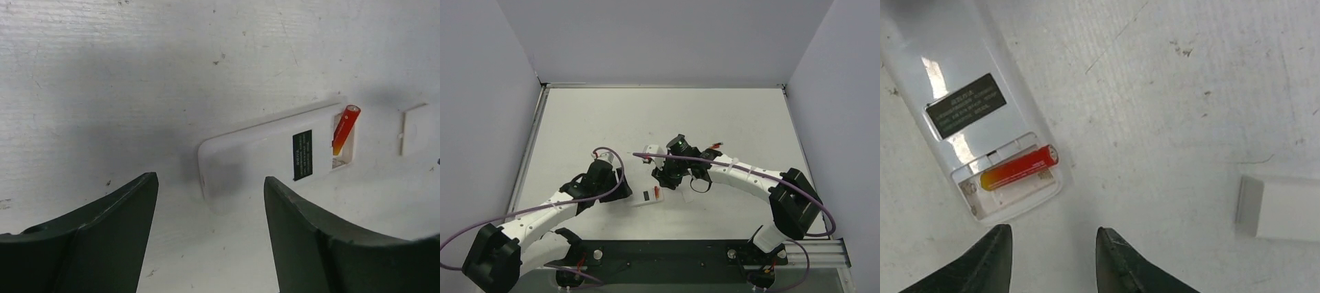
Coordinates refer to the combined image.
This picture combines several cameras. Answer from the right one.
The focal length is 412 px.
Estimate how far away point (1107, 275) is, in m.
0.119
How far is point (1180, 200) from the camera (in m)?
0.223
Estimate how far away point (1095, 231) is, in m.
0.226
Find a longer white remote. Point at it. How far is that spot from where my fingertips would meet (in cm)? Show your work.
Where the fingertips would meet: at (1052, 238), depth ≈ 14.9 cm
Longer white remote: at (1318, 211), depth ≈ 19.8 cm
Ahead = object depth - fingertip depth = 19.8 - 14.9 = 4.9 cm
Right of the fingertips ≈ 12.9 cm
Down from the fingertips ≈ -0.7 cm
Total distance = √(ahead² + right² + down²) = √(4.9² + 12.9² + (-0.7)²) = 13.8 cm
